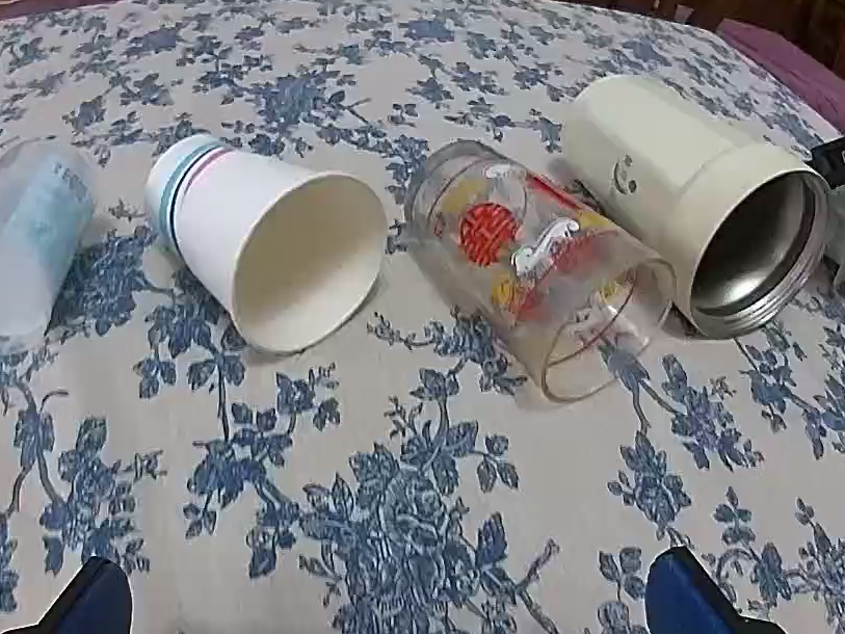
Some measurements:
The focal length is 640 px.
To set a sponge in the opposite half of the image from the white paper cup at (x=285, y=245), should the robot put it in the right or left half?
right
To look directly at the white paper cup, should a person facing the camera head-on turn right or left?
right
